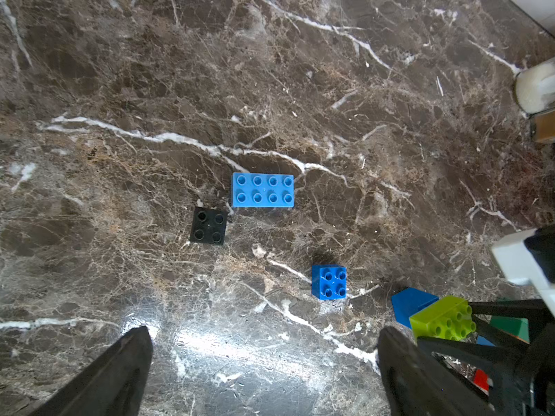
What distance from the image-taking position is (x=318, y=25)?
28.5 centimetres

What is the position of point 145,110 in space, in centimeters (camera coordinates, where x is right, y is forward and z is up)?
(-13.0, 22.0, 9.0)

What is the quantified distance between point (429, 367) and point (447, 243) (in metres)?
0.321

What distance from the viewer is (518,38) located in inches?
15.72

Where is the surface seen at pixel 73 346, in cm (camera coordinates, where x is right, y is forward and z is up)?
(-18.2, 19.5, -11.6)

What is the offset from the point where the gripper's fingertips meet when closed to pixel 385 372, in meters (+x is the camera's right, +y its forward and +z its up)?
(0.048, -0.003, -0.008)

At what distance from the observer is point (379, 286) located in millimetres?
299

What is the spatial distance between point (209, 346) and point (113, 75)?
0.266 metres

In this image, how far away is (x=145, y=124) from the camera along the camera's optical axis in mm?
220

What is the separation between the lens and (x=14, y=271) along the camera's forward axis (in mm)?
183

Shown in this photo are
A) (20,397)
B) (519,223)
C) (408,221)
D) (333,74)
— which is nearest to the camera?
(20,397)

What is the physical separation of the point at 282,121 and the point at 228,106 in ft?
0.203

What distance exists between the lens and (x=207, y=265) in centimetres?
23.4

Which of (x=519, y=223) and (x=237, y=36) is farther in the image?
(x=519, y=223)

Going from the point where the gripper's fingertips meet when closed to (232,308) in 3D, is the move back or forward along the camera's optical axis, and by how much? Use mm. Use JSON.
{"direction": "forward", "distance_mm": 145}

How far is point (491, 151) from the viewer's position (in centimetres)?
37.0

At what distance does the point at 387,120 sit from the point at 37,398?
45.2 cm

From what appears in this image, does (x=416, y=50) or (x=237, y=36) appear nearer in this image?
(x=237, y=36)

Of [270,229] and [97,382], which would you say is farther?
[270,229]

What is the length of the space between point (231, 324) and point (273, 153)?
177 mm

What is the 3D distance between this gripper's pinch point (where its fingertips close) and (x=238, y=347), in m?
0.173

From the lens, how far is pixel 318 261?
27.3cm

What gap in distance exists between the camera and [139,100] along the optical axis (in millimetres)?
219

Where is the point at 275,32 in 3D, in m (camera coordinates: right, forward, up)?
(-0.003, 0.267, 0.188)

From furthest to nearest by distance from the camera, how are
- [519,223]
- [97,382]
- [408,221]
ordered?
[519,223] > [408,221] > [97,382]

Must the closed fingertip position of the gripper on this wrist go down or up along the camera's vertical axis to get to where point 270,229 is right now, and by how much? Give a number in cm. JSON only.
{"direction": "up", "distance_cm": 2.8}

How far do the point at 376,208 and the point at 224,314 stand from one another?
0.214 metres
